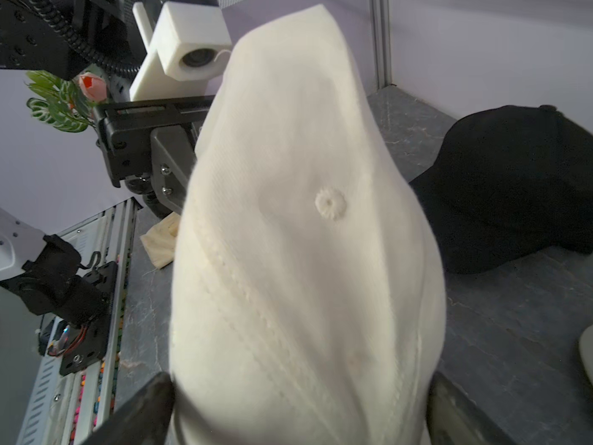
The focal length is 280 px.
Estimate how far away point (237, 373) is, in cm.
7.8
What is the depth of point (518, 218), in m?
0.33
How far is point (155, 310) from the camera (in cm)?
47.4
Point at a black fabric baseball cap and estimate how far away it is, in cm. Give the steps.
Location: (522, 186)
Endpoints: (504, 106), (529, 253)
Size in the image = sqrt((529 - 504)^2 + (253 - 106)^2) = 149 px
Real size ≈ 16.9 cm
Depth = focal length * real size / size in the image = 280 * 16.9 / 149 = 31.8 cm
